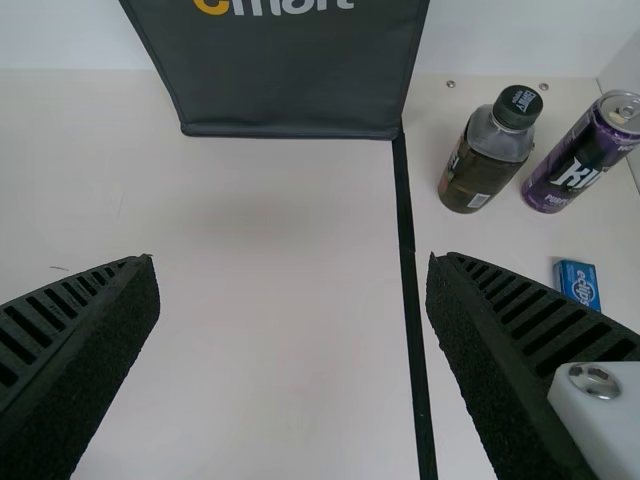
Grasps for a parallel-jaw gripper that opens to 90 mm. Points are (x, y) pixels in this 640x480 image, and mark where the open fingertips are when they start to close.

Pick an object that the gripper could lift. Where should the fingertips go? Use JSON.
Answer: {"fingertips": [[471, 107], [549, 131]]}

